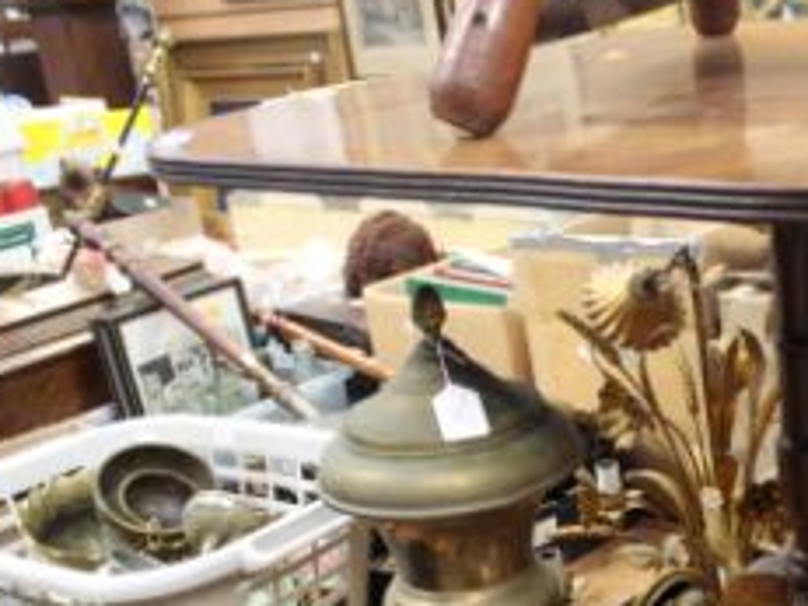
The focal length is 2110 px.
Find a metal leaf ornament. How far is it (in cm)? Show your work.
Location: (638, 306)
Edge pixels: (582, 310), (680, 303)
Span in pixels = √((680 - 582)² + (310 - 303)²) = 98 px
Actual span ≈ 9.9 cm
Distance = focal length × actual span / span in pixels = 2110 × 9.9 / 98 = 213.2 cm
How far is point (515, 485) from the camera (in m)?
1.851
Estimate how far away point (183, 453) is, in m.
2.513
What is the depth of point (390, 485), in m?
1.840
